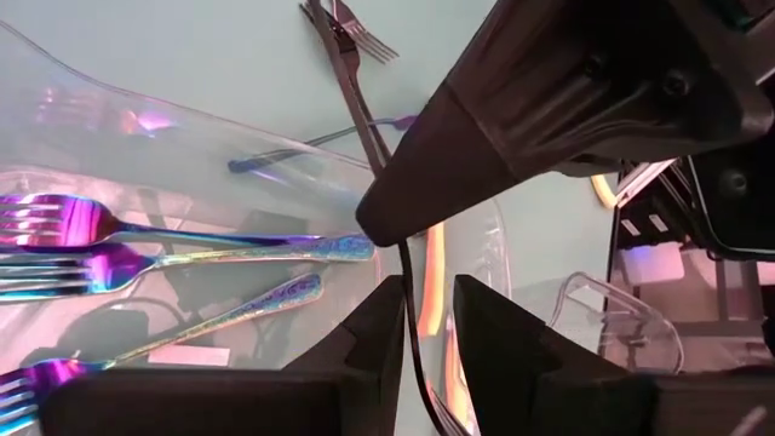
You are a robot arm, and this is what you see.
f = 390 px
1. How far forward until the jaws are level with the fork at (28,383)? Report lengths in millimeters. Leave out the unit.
37
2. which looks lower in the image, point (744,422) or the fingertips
point (744,422)
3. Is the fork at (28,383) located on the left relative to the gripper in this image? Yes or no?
yes
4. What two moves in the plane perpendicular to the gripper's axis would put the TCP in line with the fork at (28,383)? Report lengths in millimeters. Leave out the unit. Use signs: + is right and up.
-167, -68
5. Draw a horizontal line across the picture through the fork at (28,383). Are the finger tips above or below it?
above
